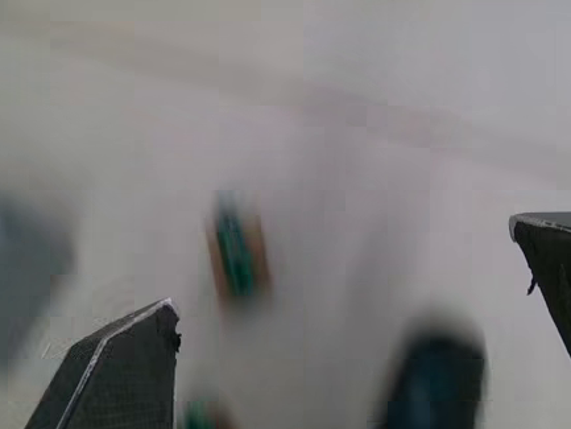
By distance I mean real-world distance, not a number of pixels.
For the log: distance between the spot at (x=132, y=335) and the spot at (x=212, y=223)?
19.5 centimeters.
For the log: distance between the spot at (x=256, y=246) and the spot at (x=148, y=346)?
18.0 centimeters.
For the log: distance between the spot at (x=137, y=347) and the spot at (x=79, y=399)?
2.1 centimeters.
distance camera the spot at (x=137, y=347)
9.0 centimeters.
What's the camera depth reading for the spot at (x=256, y=246)?
27.4 centimeters.
